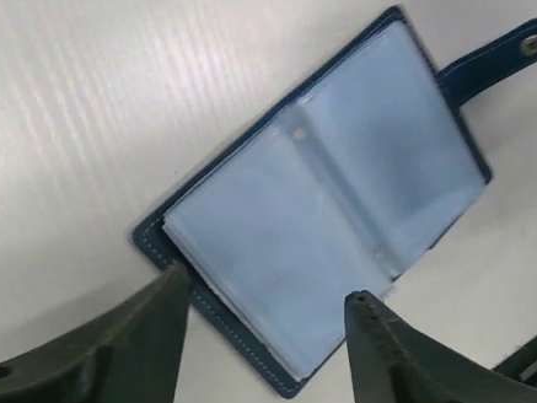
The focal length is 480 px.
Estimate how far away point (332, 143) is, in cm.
20.5
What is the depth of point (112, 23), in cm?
17.0
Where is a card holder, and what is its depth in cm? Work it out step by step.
Position in the image: (352, 176)
Edges: (207, 318), (496, 41)
Span in the image = √((496 − 207)² + (318 − 41)²) = 400 px
Physical span ≈ 18.6 cm
Distance = focal length × physical span ÷ span in the image = 480 × 18.6 ÷ 400 = 22.3 cm
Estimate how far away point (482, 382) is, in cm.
7.6
